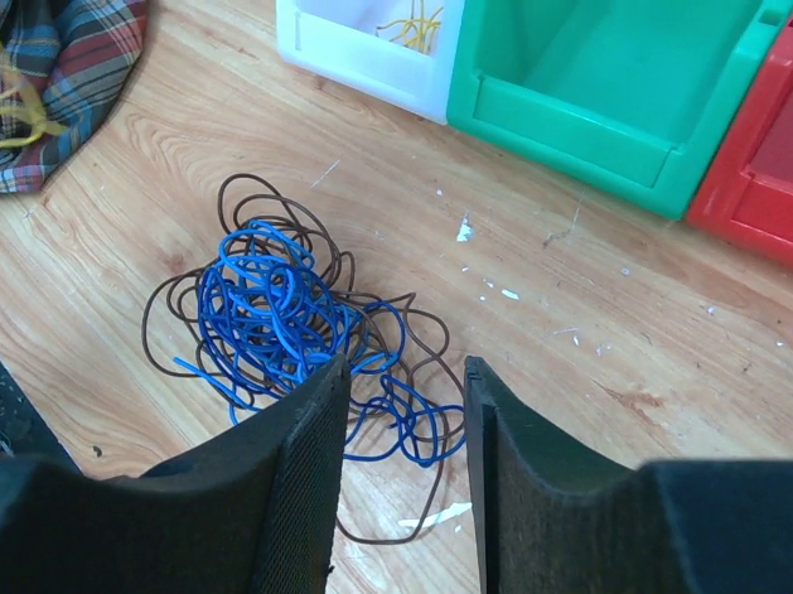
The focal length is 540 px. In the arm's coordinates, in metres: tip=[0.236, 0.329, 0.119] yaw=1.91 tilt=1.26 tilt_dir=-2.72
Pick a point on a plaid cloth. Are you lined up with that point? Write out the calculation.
Plaid cloth: pixel (68, 38)
Where the gripper would land, going straight down: (474, 427)
Offset right in the picture ~ -0.261 m
Offset up in the picture ~ 0.259 m
Picture right, in the arm's axes = (cos(yaw), sin(yaw)) = (cos(1.91), sin(1.91)) = (-0.333, 0.943)
Picture up, in the arm's axes = (-sin(yaw), cos(yaw)) = (-0.943, -0.333)
Move = offset right * picture right + offset up * picture up = -0.261 * (-0.333, 0.943) + 0.259 * (-0.943, -0.333) = (-0.157, -0.332) m
New position = tip + move = (0.236, 0.329) + (-0.157, -0.332) = (0.079, -0.003) m
Distance to move = sqrt((-0.157)**2 + (-0.332)**2) = 0.367 m
Lined up (within 0.02 m)? 0.367 >= 0.02, so no
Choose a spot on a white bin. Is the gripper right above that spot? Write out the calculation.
White bin: pixel (333, 43)
Where the gripper would land, going straight down: (474, 427)
Offset right in the picture ~ -0.063 m
Offset up in the picture ~ 0.199 m
Picture right, in the arm's axes = (cos(yaw), sin(yaw)) = (cos(1.91), sin(1.91)) = (-0.333, 0.943)
Picture up, in the arm's axes = (-sin(yaw), cos(yaw)) = (-0.943, -0.333)
Move = offset right * picture right + offset up * picture up = -0.063 * (-0.333, 0.943) + 0.199 * (-0.943, -0.333) = (-0.167, -0.126) m
New position = tip + move = (0.236, 0.329) + (-0.167, -0.126) = (0.069, 0.203) m
Distance to move = sqrt((-0.167)**2 + (-0.126)**2) = 0.209 m
Lined up (within 0.02 m)? 0.209 >= 0.02, so no
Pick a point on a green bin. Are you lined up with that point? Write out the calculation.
Green bin: pixel (600, 85)
Where the gripper would land, going straight down: (474, 427)
Offset right in the picture ~ 0.074 m
Offset up in the picture ~ 0.174 m
Picture right, in the arm's axes = (cos(yaw), sin(yaw)) = (cos(1.91), sin(1.91)) = (-0.333, 0.943)
Picture up, in the arm's axes = (-sin(yaw), cos(yaw)) = (-0.943, -0.333)
Move = offset right * picture right + offset up * picture up = 0.074 * (-0.333, 0.943) + 0.174 * (-0.943, -0.333) = (-0.189, 0.012) m
New position = tip + move = (0.236, 0.329) + (-0.189, 0.012) = (0.047, 0.341) m
Distance to move = sqrt((-0.189)**2 + 0.012**2) = 0.189 m
Lined up (within 0.02 m)? 0.189 >= 0.02, so no
